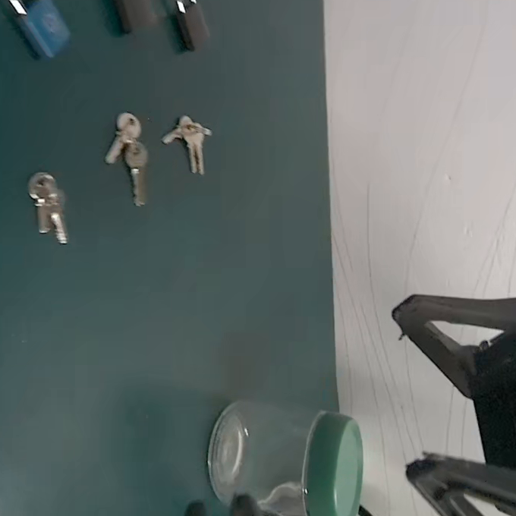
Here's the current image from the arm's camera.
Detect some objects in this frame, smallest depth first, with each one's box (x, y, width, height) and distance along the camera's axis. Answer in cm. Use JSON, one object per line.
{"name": "silver key", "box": [28, 171, 40, 73], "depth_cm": 28.5}
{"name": "silver key", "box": [124, 140, 24, 66], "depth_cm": 35.5}
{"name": "silver key", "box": [162, 115, 50, 60], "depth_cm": 41.8}

